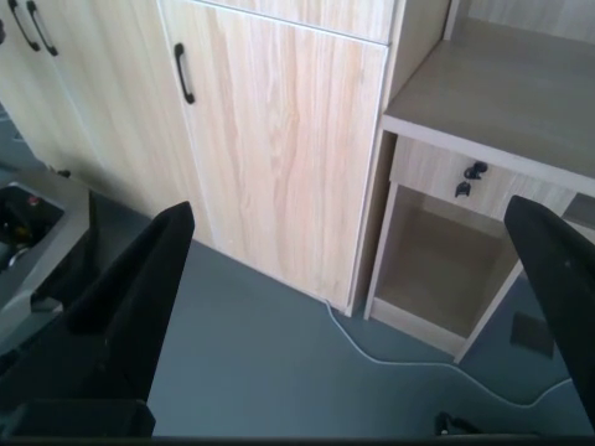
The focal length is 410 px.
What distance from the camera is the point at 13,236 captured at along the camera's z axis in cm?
111.8

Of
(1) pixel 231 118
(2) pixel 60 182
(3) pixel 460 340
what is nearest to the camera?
(1) pixel 231 118

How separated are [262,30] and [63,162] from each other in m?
0.98

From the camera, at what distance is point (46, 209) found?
3.642 ft

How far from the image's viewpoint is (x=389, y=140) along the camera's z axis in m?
0.73

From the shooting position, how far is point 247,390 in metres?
1.03

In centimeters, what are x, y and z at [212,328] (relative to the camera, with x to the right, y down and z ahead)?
(-23.6, 29.6, 113.7)

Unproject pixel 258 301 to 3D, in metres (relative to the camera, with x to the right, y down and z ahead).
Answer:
(-0.113, 0.230, 1.189)

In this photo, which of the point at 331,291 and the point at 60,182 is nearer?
the point at 331,291

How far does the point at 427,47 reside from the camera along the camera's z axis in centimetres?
76.1

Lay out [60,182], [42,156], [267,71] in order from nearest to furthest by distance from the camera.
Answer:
[267,71]
[60,182]
[42,156]

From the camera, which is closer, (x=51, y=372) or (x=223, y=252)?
(x=51, y=372)

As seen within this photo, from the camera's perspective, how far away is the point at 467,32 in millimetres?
846

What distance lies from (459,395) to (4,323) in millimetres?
1103

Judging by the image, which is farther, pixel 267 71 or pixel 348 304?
pixel 348 304

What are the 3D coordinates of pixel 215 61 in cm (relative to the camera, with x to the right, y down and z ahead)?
(-14.9, -29.4, 74.9)

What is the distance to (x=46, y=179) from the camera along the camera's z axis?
3.813 feet

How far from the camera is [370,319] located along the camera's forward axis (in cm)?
115.1

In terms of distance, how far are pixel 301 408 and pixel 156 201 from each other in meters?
0.70

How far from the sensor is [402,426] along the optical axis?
3.203ft

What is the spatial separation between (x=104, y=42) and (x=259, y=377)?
0.85m

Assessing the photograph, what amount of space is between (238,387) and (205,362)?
11.4 cm

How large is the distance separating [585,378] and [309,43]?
633 mm
